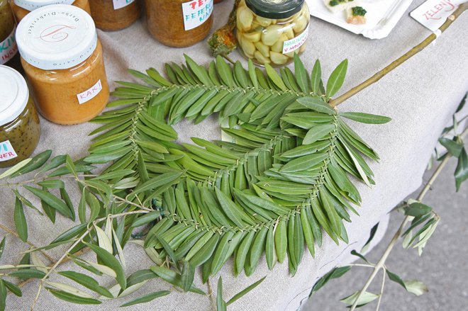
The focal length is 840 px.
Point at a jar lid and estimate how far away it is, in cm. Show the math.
Location: (56, 37)
Edge pixels: (16, 41), (96, 32)
Size in the image = sqrt((96 - 16)^2 + (41 - 32)^2) = 81 px
Real size ≈ 7.1 cm
Distance from the camera = focal length * real size / size in the image = 840 * 7.1 / 81 = 73.6 cm
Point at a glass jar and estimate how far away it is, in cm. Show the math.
Location: (63, 64)
Edge pixels: (46, 7), (81, 122)
Size in the image = sqrt((81 - 46)^2 + (122 - 7)^2) = 120 px
Real size ≈ 10.9 cm
Distance from the camera = focal length * real size / size in the image = 840 * 10.9 / 120 = 76.3 cm
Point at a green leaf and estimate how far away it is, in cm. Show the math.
Location: (86, 283)
Edge pixels: (59, 272), (113, 296)
Size in the image = sqrt((113 - 59)^2 + (296 - 272)^2) = 59 px
Real size ≈ 4.7 cm
Distance from the camera = focal length * real size / size in the image = 840 * 4.7 / 59 = 66.9 cm
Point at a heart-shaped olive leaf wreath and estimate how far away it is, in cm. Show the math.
Location: (242, 171)
Edge pixels: (95, 139), (371, 181)
Size in the image = sqrt((371 - 95)^2 + (181 - 139)^2) = 279 px
Real size ≈ 25.2 cm
Distance from the camera = focal length * real size / size in the image = 840 * 25.2 / 279 = 75.9 cm
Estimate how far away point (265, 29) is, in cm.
82.4
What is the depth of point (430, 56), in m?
0.886
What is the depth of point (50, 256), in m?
0.739
